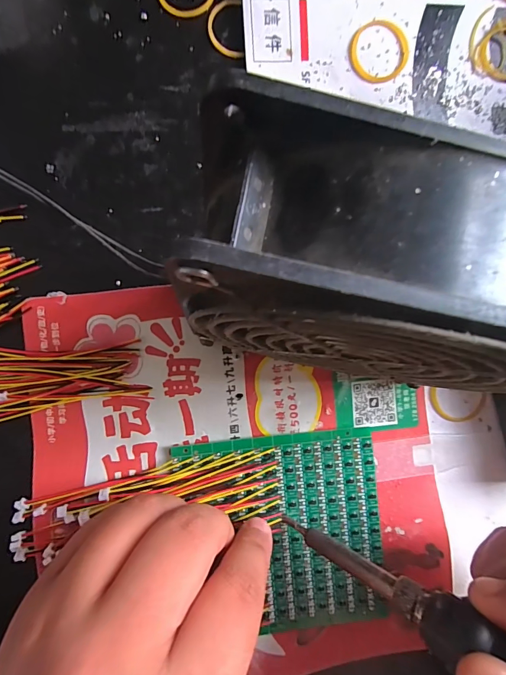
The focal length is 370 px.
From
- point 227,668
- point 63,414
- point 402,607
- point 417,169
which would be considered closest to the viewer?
point 417,169

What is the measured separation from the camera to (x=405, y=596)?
0.436ft

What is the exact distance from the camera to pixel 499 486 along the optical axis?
199 millimetres

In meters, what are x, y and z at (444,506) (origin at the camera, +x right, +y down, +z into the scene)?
(0.100, 0.088, 0.191)

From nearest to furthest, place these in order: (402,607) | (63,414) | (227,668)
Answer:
(227,668) → (402,607) → (63,414)

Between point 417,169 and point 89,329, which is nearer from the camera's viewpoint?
point 417,169

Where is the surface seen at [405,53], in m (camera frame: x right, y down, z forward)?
(0.082, -0.152, 0.196)

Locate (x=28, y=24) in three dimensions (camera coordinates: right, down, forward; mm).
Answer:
(-113, -157, 184)

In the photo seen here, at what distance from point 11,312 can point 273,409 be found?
0.448ft

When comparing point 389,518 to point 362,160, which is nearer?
point 362,160

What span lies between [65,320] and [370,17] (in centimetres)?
22.3

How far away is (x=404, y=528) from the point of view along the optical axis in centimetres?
18.6

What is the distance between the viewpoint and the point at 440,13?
199 mm

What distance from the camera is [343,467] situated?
185 millimetres

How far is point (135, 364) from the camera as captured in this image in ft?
0.593

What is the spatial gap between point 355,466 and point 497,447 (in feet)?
0.273

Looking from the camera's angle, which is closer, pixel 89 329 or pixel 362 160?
pixel 362 160

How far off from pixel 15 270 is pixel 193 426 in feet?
0.382

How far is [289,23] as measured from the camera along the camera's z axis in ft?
0.622

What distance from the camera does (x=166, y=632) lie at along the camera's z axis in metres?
0.109

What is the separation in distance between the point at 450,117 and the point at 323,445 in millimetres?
192

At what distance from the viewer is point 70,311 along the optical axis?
0.592 ft

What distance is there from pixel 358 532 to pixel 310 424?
5.8cm
